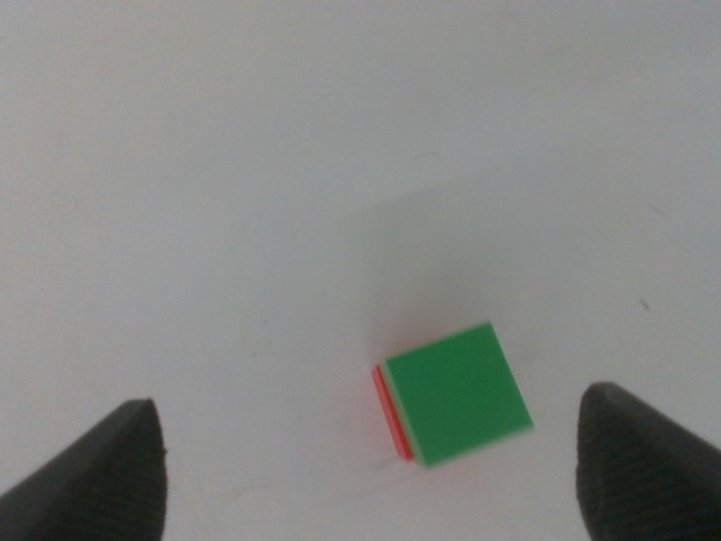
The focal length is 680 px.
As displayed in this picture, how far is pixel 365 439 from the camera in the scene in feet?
1.23

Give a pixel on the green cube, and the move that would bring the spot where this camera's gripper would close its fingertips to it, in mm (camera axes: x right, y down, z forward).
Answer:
(455,394), offset (35, 19, 154)

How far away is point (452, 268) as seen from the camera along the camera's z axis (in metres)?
0.41

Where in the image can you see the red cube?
(391,414)

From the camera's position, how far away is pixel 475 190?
419 millimetres

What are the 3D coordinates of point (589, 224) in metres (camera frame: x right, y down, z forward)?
(0.139, -0.028, 0.414)

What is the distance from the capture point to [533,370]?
1.278ft

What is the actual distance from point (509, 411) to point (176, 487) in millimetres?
195

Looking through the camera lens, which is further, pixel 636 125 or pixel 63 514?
pixel 636 125

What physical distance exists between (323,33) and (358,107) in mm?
57

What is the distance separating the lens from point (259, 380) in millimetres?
383

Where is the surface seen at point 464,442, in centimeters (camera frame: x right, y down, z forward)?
(4.1, 6.8, 27.0)

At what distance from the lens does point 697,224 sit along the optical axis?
16.33 inches

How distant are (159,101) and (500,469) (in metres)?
0.30

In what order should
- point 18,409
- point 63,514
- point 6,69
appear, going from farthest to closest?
point 6,69
point 18,409
point 63,514

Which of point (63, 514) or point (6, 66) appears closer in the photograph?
point (63, 514)

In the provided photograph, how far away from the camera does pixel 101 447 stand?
97 millimetres

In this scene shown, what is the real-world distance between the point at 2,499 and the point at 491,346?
215 millimetres

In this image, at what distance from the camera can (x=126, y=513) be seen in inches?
3.97
